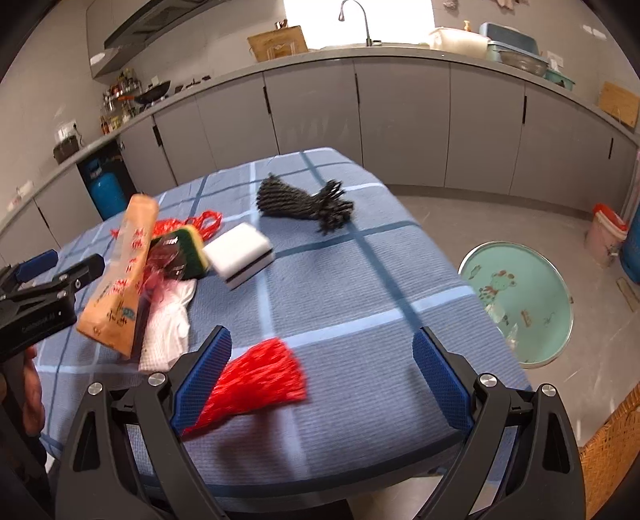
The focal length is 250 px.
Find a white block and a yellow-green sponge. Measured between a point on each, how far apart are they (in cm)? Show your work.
White block: at (240, 256), depth ≈ 22.0 cm
Yellow-green sponge: at (192, 252), depth ≈ 22.8 cm
Gap in the image plane ≈ 5.7 cm
Depth gap = 22.8 - 22.0 = 0.8 cm
Distance = √(gap in the image plane² + depth gap²) = √(5.7² + 0.8²) = 5.8 cm
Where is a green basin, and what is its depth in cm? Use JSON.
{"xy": [516, 304], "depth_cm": 37.9}
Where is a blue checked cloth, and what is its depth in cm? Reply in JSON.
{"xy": [360, 280], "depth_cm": 21.0}
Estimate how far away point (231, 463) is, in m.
0.11
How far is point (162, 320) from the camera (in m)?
0.18
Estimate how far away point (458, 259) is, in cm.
87.4
